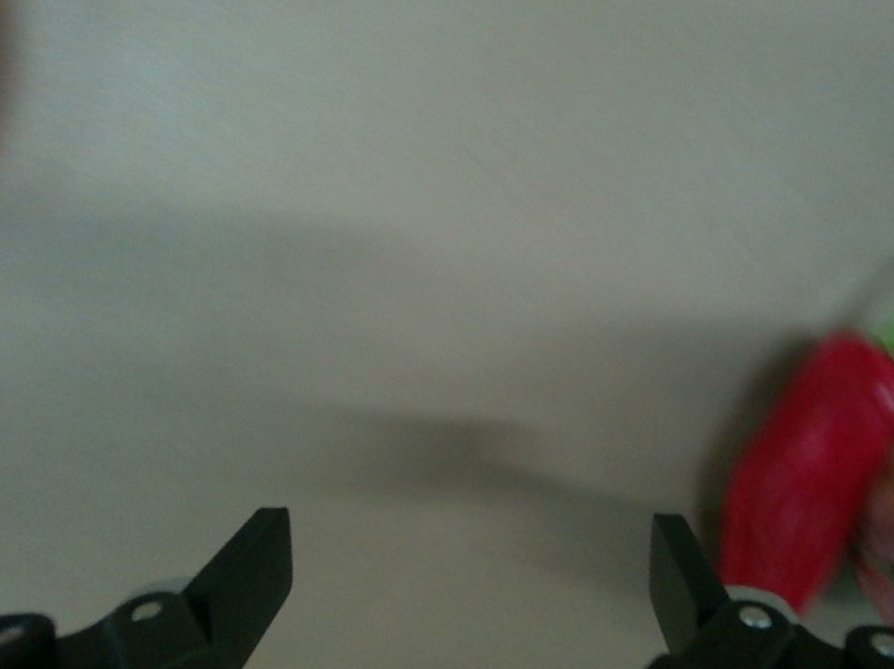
(1) What horizontal-and-vertical displacement aligns the gripper with the red chili pepper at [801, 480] (m)?
Solution: right by 0.108 and up by 0.004
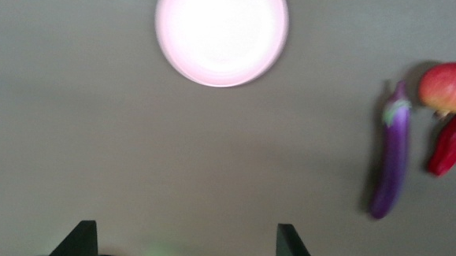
(2) What horizontal-and-vertical displacement aligns the gripper with the pink plate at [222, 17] (m)?
Solution: right by 0.035 and up by 0.204
